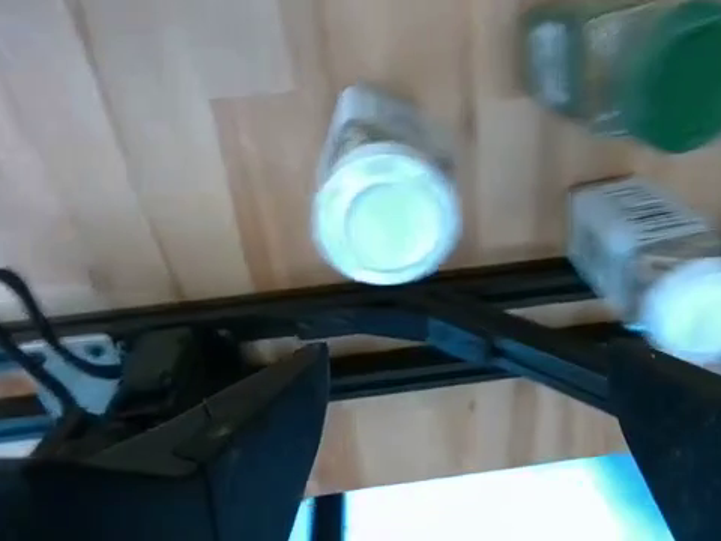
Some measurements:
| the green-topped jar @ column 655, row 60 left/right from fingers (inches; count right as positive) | 2.5 |
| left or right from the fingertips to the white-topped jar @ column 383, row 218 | left |
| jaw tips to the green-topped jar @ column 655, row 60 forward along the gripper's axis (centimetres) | 6.8 |
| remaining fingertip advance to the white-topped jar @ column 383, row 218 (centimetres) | 4.9 |
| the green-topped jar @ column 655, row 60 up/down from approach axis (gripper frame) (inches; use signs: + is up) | 2.6 |
